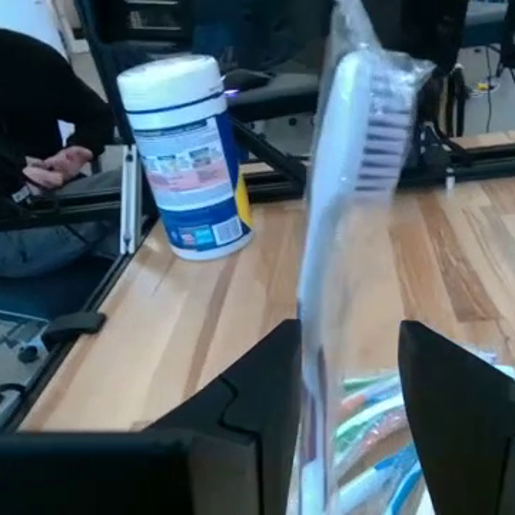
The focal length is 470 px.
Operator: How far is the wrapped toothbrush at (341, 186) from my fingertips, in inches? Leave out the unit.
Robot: 1.5
